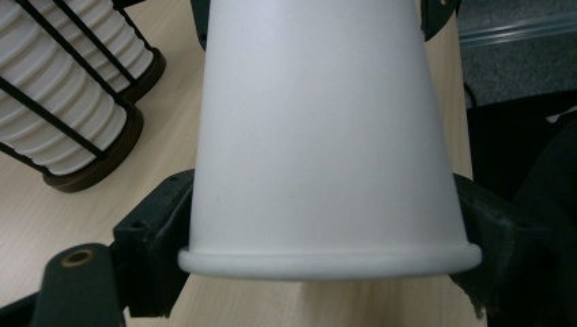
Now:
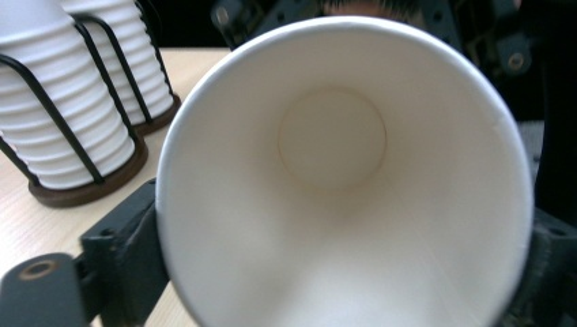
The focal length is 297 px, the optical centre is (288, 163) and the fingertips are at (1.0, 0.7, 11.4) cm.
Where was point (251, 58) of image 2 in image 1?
out of view
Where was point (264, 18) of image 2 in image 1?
out of view
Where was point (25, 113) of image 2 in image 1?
out of view
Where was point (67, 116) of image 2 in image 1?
[39, 99]
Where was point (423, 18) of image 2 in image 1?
out of view
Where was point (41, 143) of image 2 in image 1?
[30, 133]
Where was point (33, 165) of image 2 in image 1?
[35, 157]
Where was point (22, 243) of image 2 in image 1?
[54, 230]
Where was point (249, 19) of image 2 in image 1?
out of view
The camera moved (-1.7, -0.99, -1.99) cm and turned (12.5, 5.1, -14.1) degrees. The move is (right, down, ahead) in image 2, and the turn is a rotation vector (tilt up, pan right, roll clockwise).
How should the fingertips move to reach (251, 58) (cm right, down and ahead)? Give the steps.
Same point in image 1: out of view, so can't triangulate
Depth ~ 6.1 cm
Right of the camera = (x - centre x) * depth / focal length = (251 - 288) * 6.1 / 297 = -0.8 cm
Down from the camera = (y - centre y) * depth / focal length = (58 - 163) * 6.1 / 297 = -2.2 cm
Offset = (right, down, depth) - fingertips = (-0.8, -2.2, 6.1) - (1.0, 0.7, 11.4) = (-1.8, -2.9, -5.3) cm
Between the fingers? no
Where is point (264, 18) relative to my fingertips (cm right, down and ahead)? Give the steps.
Same point in image 1: out of view, so can't triangulate
Depth ~ 10.8 cm
Right of the camera = (x - centre x) * depth / focal length = (264 - 288) * 10.8 / 297 = -0.9 cm
Down from the camera = (y - centre y) * depth / focal length = (18 - 163) * 10.8 / 297 = -5.3 cm
Offset = (right, down, depth) - fingertips = (-0.9, -5.3, 10.8) - (1.0, 0.7, 11.4) = (-1.9, -6.0, -0.6) cm
Between the fingers? no
